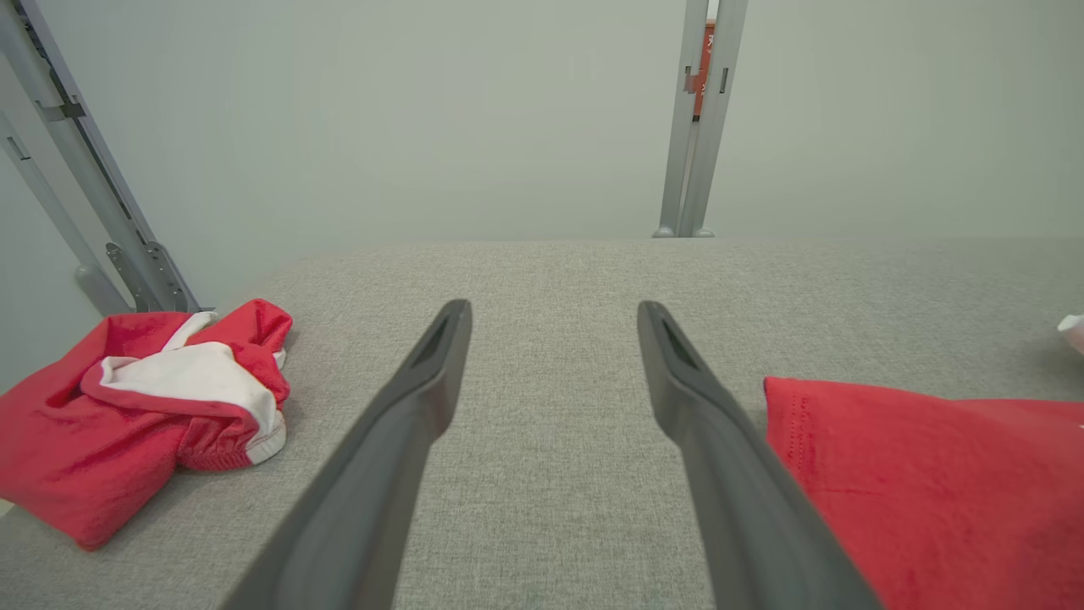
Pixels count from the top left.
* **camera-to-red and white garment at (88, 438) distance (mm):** 191
